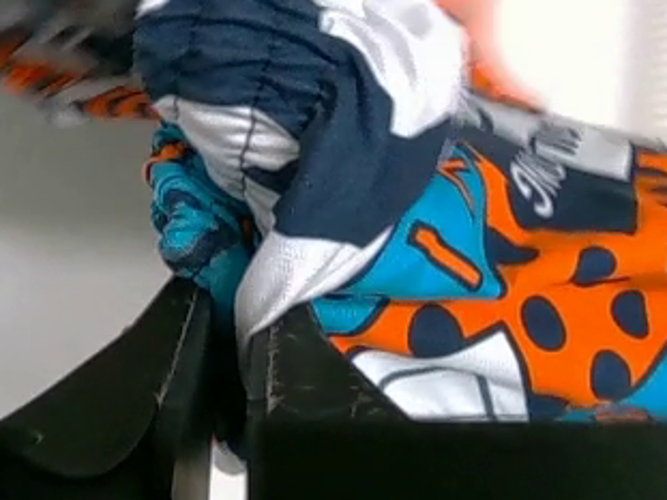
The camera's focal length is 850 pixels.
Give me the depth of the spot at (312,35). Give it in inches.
5.4
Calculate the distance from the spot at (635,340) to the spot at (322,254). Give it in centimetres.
9.0
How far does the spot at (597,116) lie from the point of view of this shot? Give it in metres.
0.694
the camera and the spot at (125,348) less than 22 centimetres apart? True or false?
True
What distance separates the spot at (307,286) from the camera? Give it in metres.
0.130
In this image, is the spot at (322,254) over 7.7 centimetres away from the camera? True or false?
True
